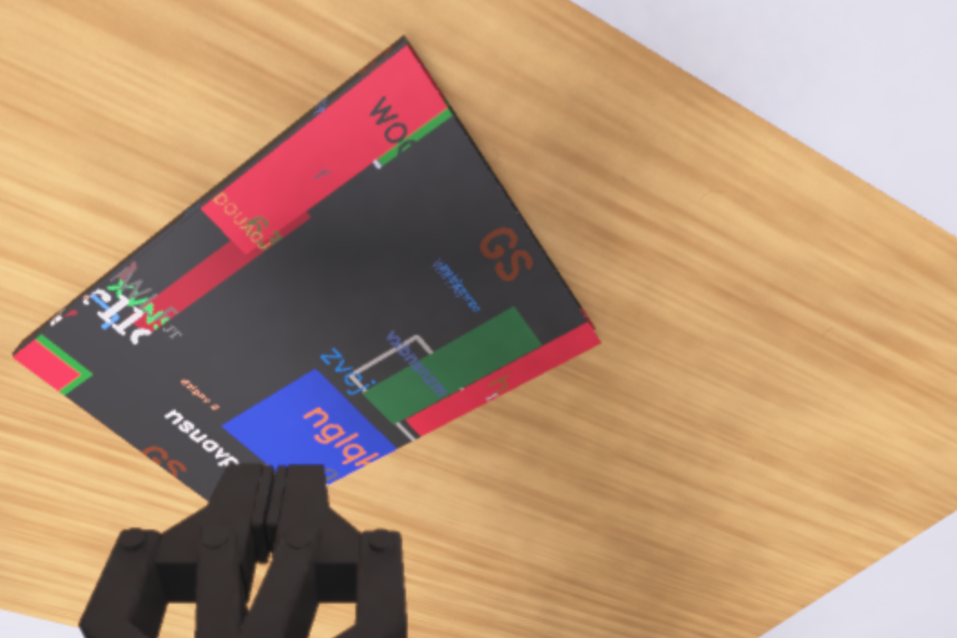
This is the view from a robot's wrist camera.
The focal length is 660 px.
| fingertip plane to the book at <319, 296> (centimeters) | 9.6 |
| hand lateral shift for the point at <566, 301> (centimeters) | right 8.5 |
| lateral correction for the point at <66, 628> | left |
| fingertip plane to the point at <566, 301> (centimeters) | 9.5 |
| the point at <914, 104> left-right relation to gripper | right |
